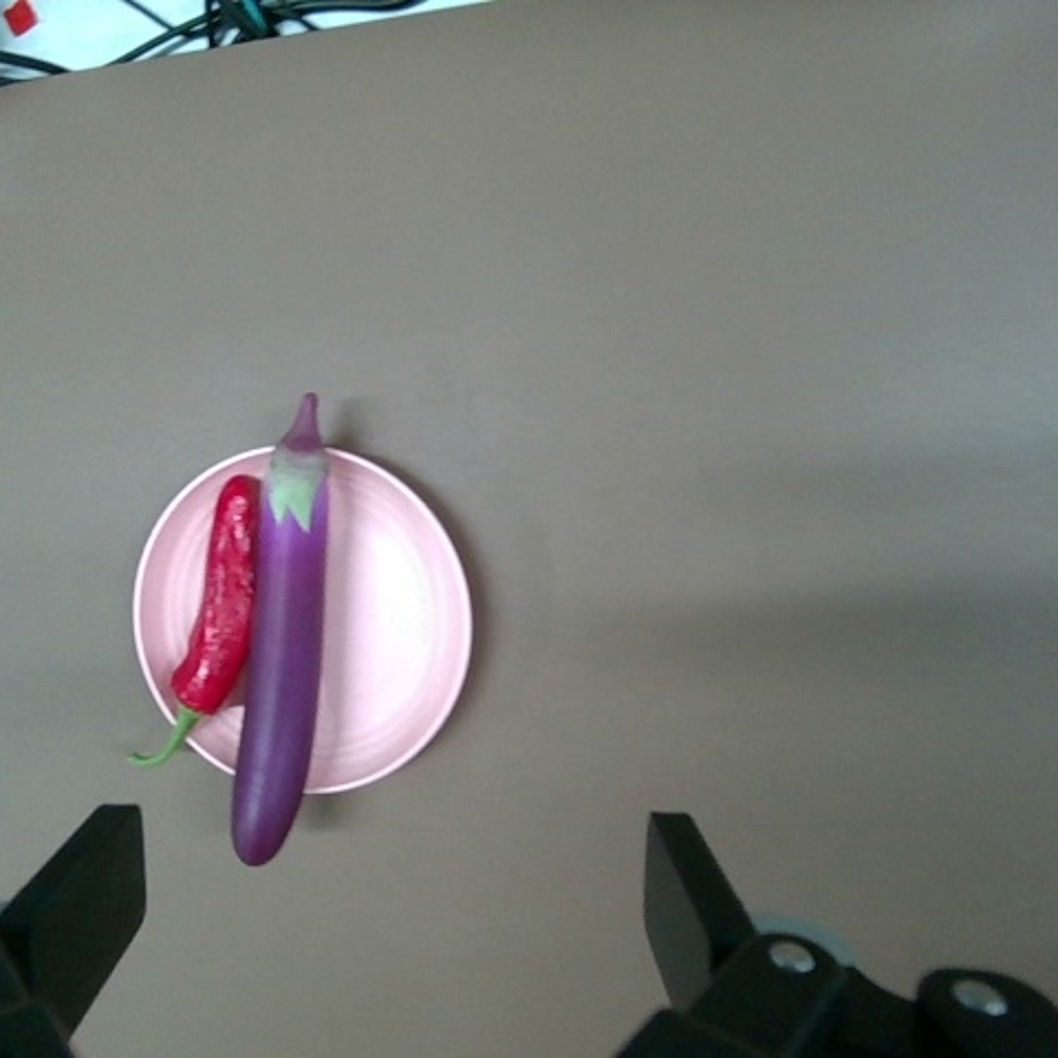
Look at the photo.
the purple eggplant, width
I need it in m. 0.036
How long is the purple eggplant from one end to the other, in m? 0.251
